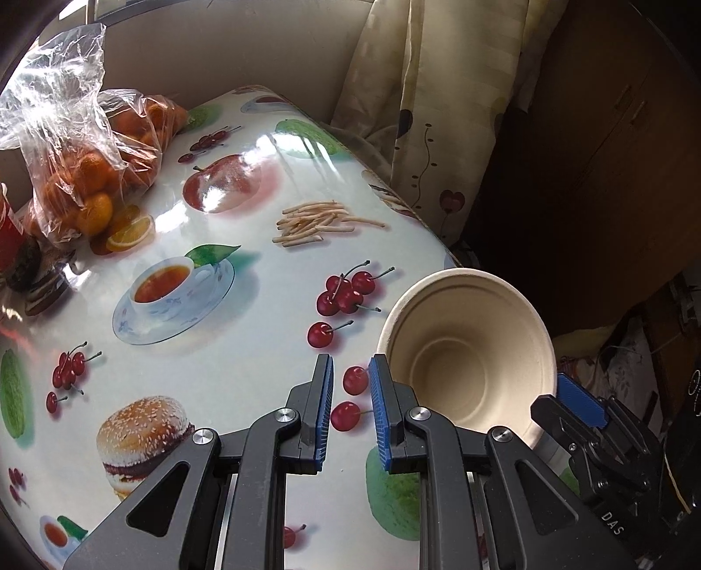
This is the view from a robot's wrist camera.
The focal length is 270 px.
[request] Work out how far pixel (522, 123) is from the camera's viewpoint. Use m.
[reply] About 0.517 m.
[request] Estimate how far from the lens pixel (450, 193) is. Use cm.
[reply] About 37.7 cm.
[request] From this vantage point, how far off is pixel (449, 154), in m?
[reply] About 0.331 m.
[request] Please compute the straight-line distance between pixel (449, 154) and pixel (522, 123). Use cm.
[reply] About 46.8 cm.
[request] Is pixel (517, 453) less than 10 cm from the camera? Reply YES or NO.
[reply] YES.
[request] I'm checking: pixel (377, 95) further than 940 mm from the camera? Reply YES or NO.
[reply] NO.
